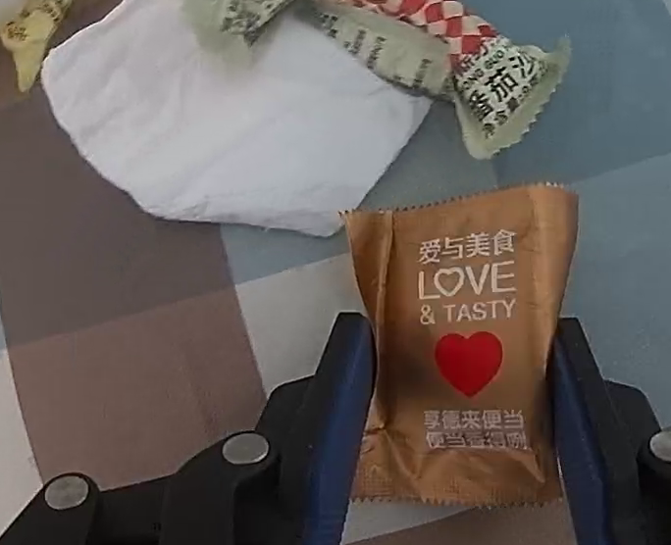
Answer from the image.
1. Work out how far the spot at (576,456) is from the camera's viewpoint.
8.5 cm
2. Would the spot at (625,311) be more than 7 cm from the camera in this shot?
yes
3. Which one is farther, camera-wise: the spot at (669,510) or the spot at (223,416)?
the spot at (223,416)
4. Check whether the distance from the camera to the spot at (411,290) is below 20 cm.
yes
